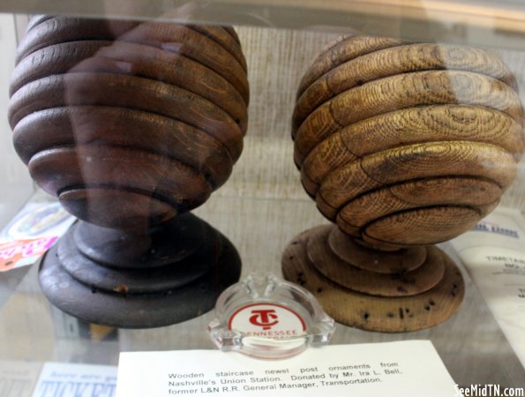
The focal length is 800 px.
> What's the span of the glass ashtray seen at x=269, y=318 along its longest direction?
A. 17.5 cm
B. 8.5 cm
B
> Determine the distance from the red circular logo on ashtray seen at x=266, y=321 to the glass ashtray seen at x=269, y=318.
0.4 cm
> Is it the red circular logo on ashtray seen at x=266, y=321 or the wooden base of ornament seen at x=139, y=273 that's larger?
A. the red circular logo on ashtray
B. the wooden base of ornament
B
